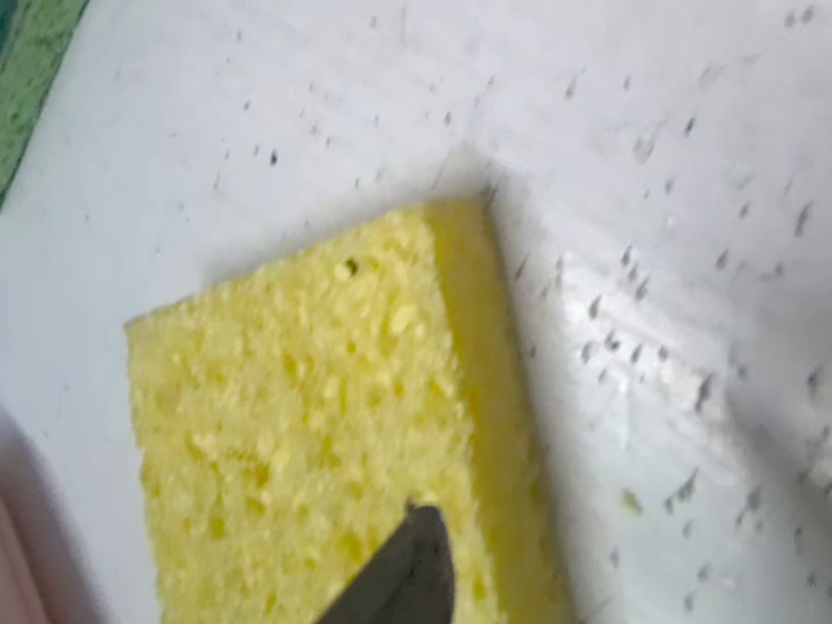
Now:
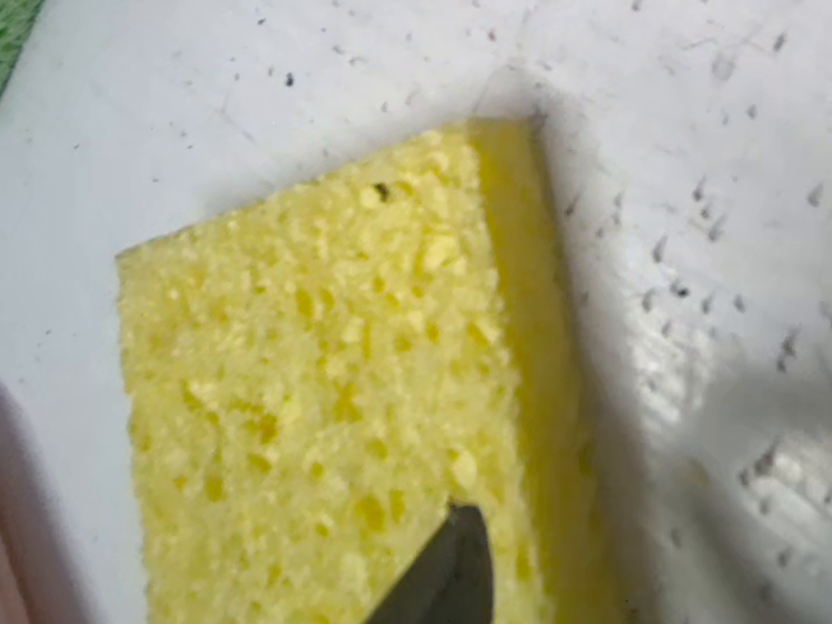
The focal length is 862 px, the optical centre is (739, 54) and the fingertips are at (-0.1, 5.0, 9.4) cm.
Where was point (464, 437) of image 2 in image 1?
[427, 479]
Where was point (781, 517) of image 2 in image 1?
[700, 538]
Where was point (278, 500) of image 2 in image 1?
[272, 538]
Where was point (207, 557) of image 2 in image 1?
[213, 588]
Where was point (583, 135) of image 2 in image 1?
[528, 208]
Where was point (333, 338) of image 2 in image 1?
[315, 395]
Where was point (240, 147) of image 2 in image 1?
[232, 219]
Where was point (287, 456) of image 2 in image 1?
[279, 498]
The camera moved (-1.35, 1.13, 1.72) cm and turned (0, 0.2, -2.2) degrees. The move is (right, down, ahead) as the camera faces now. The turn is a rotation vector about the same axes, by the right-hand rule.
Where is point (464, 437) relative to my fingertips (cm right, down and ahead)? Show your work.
Same point in image 1: (427, 479)
Lens distortion: small
With the camera's turn undone = (427, 479) rotated by (0, -0.2, 2.2) degrees = (407, 467)
Parallax in x = 407 - 464 = -57 px
Pixels from centre = 407 - 739 = -332 px
Depth = (focal length * move right - pixels from centre * move ahead) / parallax = (862 * (-1.35) - (-332) * 1.72) / (-57) = (-1163.7 - (-571.04)) / (-57) = -592.66 / (-57) = 10.4 cm
Right of the camera: about -3.3 cm
Down from the camera: about 4.3 cm
Offset = (right, down, depth) - fingertips = (-3.3, 4.3, 10.4) - (-0.1, 5.0, 9.4) = (-3.2, -0.7, 1.0) cm
Between the fingers? maybe
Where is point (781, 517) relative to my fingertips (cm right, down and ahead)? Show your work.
Same point in image 1: (700, 538)
Lens distortion: small
With the camera's turn undone = (700, 538) rotated by (0, -0.2, 2.2) degrees = (678, 536)
Parallax in x = 678 - 781 = -103 px
Pixels from centre = 678 - 739 = -61 px
Depth = (focal length * move right - pixels from centre * move ahead) / parallax = (862 * (-1.35) - (-61) * 1.72) / (-103) = (-1163.7 - (-104.92)) / (-103) = -1058.78 / (-103) = 10.3 cm
Right of the camera: about 0.5 cm
Down from the camera: about 5.2 cm
Offset = (right, down, depth) - fingertips = (0.5, 5.2, 10.3) - (-0.1, 5.0, 9.4) = (0.6, 0.2, 0.9) cm
Between the fingers? maybe
